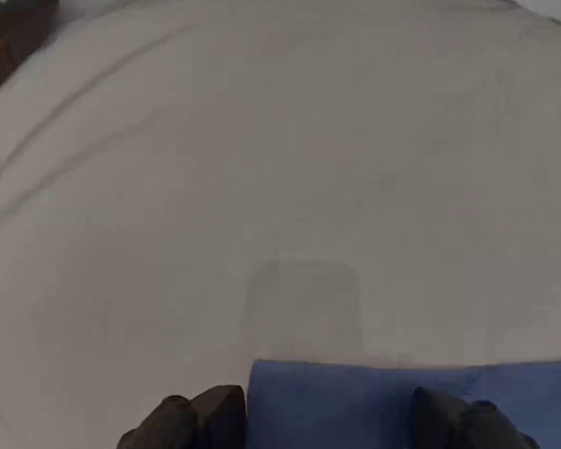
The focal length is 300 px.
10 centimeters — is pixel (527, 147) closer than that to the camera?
No
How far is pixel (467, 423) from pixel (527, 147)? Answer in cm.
Around 21.5 centimeters
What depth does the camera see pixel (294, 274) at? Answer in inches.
Around 5.4 inches
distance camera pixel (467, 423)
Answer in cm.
Around 6.3 centimeters
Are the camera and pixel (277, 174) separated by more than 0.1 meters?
Yes
